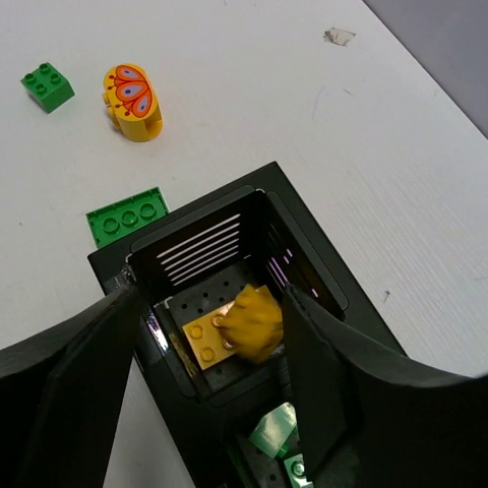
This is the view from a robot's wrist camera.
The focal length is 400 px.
**narrower than 51 millimetres, the green lego at pixel (45, 83)?**
Yes.

**Let's figure out how wide the orange-yellow rounded lego at pixel (130, 101) is. I need it in mm. Digits only.**
43

**How long is it, the orange-yellow rounded lego at pixel (130, 101) in mm? Digits only.**
69

**Is the small white scrap at pixel (336, 36) nearer the camera than the orange-yellow rounded lego at pixel (130, 101), or is it the reverse?**
orange-yellow rounded lego

**What is the distance between the camera and the green lego at pixel (45, 83) in mm? Digits only.**
360

